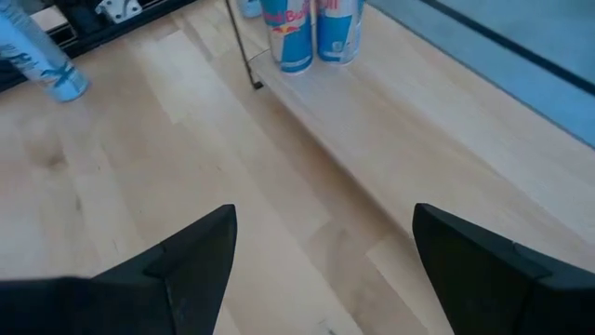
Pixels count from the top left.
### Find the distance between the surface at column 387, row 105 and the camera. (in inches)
It's about 13.4 in away.

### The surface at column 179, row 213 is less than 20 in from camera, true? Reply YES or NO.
YES.

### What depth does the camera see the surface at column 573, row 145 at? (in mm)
Looks like 294 mm.

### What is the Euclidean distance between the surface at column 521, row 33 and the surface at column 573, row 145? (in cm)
Estimated: 165.5 cm.

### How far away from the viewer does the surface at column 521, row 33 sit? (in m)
Its depth is about 1.530 m.

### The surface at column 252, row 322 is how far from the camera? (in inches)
Roughly 11.2 in from the viewpoint.

